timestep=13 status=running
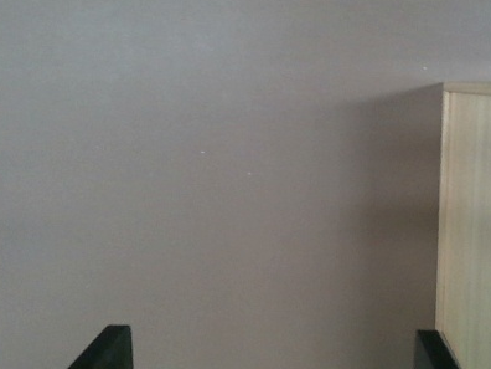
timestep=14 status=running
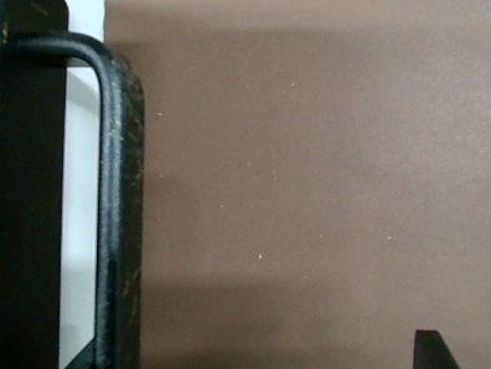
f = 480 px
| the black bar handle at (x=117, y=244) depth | 132 mm |
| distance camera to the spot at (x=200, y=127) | 291 mm |
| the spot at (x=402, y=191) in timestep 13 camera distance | 611 mm |
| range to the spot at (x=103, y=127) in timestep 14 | 136 mm |
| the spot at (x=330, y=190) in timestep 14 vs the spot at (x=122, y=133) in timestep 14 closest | the spot at (x=122, y=133) in timestep 14 |
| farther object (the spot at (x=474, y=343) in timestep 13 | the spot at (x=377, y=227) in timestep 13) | the spot at (x=377, y=227) in timestep 13 |
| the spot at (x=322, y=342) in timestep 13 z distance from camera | 671 mm |
